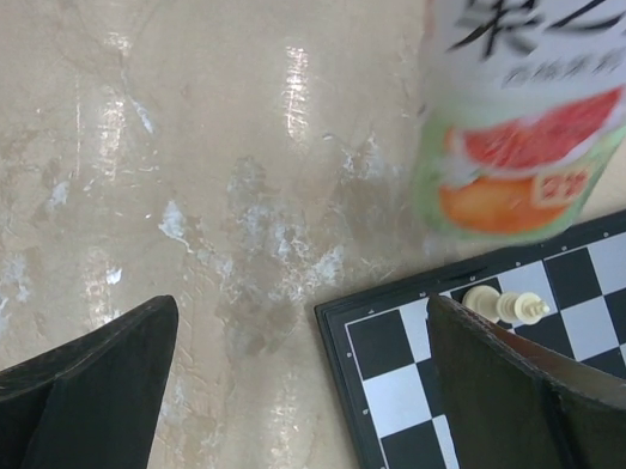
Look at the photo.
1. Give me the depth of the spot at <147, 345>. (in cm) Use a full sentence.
The spot at <147, 345> has a depth from the camera of 12.1 centimetres.
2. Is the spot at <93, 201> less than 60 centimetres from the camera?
Yep.
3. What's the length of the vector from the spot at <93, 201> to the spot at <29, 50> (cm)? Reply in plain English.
Straight-line distance, the spot at <93, 201> to the spot at <29, 50>: 10.2 centimetres.
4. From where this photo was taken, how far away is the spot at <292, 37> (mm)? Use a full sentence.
The spot at <292, 37> has a depth from the camera of 323 millimetres.
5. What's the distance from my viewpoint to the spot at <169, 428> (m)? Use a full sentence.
In camera coordinates, the spot at <169, 428> has a depth of 0.275 metres.
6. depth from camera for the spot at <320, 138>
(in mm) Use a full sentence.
From the viewpoint of this photo, the spot at <320, 138> is 317 millimetres away.
